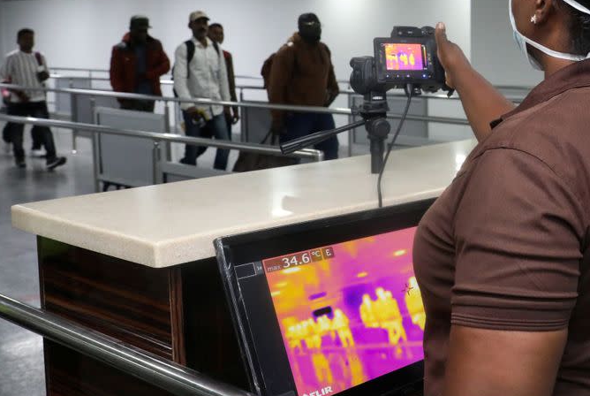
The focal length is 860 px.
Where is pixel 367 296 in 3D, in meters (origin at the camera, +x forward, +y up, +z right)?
(1.56, -0.18, 0.13)

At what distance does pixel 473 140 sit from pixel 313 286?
1.48m

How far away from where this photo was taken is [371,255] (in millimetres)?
1572

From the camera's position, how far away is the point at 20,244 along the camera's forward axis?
554 centimetres

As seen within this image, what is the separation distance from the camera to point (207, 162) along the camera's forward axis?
974 centimetres

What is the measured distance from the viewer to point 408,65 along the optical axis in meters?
1.74

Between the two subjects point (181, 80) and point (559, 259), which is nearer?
point (559, 259)

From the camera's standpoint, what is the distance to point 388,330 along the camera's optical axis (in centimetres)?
158

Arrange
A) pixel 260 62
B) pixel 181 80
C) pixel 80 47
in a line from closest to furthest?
pixel 181 80
pixel 260 62
pixel 80 47

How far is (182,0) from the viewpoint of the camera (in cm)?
1463

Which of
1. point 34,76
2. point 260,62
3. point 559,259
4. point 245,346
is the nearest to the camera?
point 559,259

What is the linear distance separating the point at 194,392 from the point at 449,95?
121 cm

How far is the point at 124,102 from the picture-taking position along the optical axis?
26.9 feet

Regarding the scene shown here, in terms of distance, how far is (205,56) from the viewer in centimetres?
732

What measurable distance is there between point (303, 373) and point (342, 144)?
1029cm

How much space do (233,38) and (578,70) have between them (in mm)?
13684

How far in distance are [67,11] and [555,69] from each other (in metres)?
16.9

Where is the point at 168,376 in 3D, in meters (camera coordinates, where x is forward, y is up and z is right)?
(1.13, -0.23, -0.17)

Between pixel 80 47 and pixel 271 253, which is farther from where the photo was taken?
pixel 80 47

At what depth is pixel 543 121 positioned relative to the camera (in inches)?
35.0

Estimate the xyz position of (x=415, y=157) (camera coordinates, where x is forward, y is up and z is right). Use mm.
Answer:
(2285, 107, 322)

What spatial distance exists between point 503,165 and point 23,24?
18696 millimetres

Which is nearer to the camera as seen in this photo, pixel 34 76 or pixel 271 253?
pixel 271 253
